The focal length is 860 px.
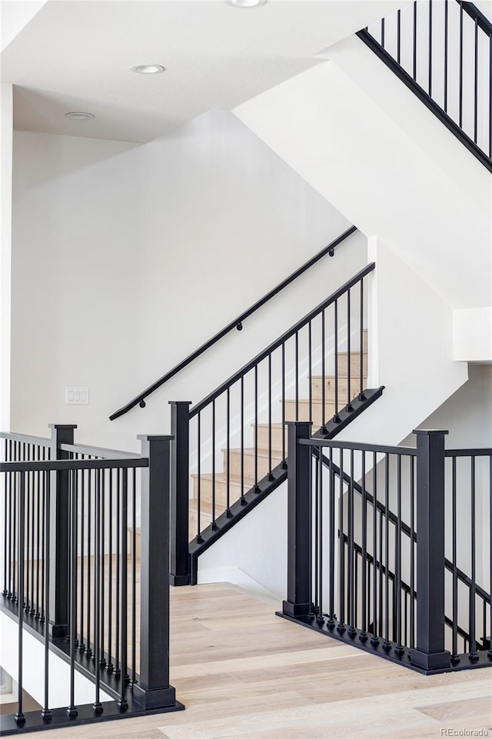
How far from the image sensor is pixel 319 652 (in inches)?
147

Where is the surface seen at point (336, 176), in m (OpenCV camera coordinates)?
(0.55, -1.18, 5.27)

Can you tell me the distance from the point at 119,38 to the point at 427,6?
2.88m

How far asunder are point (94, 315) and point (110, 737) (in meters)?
3.62

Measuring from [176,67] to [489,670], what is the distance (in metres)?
3.22

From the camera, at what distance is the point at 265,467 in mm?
5902

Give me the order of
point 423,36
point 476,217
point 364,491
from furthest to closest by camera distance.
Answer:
point 423,36, point 476,217, point 364,491

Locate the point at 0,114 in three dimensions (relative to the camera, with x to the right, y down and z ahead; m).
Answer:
(-1.34, -1.39, 4.71)

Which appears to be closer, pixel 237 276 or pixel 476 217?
pixel 476 217

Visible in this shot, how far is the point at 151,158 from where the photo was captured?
621 centimetres

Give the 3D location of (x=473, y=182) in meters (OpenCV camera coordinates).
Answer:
(1.27, -1.04, 4.79)

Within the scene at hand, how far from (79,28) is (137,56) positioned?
0.40 m

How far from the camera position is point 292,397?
21.9 feet

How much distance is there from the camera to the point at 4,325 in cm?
476

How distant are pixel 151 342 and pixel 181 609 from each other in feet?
7.26

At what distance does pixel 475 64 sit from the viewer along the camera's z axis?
4836 millimetres

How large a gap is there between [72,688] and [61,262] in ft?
11.4

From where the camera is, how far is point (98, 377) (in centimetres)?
595

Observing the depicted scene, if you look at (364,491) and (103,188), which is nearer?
(364,491)

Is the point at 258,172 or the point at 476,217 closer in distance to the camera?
the point at 476,217

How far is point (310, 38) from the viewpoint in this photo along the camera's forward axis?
4.08 meters

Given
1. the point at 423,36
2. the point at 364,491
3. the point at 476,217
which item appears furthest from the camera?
the point at 423,36

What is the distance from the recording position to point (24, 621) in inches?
161
